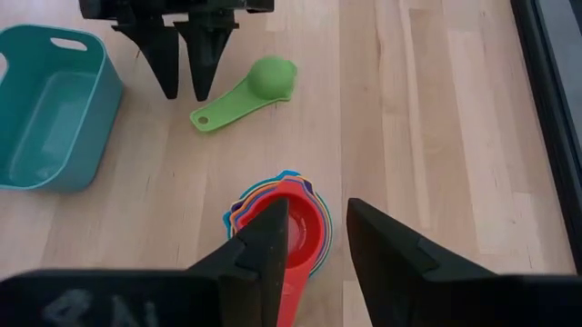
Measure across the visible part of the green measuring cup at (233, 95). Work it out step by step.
Real span ≈ 12.5 cm
Opposite edges: (191, 113), (296, 70)
Apparent span = √((296 - 191)² + (113 - 70)²) = 113 px
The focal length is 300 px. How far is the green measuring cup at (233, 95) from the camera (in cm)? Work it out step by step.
Depth = focal length × real span / apparent span = 300 × 12.5 / 113 = 33.2 cm
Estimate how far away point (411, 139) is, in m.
0.329
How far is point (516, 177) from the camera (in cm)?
32.0
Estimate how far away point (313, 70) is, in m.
0.349
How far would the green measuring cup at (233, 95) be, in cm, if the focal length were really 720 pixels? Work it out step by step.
Depth = focal length × real span / apparent span = 720 × 12.5 / 113 = 79.6 cm
